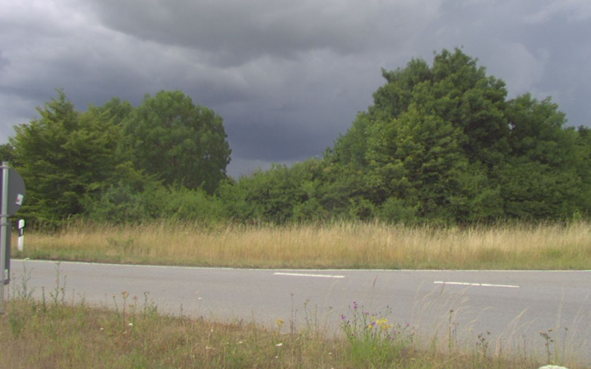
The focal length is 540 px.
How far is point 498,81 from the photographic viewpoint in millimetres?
29697

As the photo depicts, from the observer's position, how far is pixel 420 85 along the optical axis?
1145 inches

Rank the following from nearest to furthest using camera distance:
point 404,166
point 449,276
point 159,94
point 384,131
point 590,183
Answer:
point 449,276 → point 404,166 → point 384,131 → point 590,183 → point 159,94

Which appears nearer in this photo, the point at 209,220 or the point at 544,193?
the point at 209,220

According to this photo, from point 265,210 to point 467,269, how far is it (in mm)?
14042

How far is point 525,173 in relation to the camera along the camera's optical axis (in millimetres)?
27644

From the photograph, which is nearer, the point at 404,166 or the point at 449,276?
the point at 449,276

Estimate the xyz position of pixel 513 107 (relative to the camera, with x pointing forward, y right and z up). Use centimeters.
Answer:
(2964, 1188, 406)

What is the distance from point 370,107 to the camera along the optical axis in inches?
1289

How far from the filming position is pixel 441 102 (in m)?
28.1

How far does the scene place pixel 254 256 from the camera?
15158 millimetres

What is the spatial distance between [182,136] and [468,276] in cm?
2166

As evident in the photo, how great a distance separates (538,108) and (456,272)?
2146 cm

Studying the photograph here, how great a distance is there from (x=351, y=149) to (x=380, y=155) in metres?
1.84

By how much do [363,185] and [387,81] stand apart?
10029 millimetres

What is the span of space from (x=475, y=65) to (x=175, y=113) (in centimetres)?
1738

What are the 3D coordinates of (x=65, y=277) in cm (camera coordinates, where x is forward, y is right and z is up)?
(1037, -450, -177)

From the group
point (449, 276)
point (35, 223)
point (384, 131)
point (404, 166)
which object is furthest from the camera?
point (384, 131)

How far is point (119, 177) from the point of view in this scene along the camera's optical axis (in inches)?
985

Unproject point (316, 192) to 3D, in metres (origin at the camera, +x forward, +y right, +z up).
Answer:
(25.55, 1.00, -0.36)

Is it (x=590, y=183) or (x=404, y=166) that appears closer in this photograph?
(x=404, y=166)

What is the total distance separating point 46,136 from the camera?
80.4ft

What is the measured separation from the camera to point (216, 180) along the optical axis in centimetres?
3149
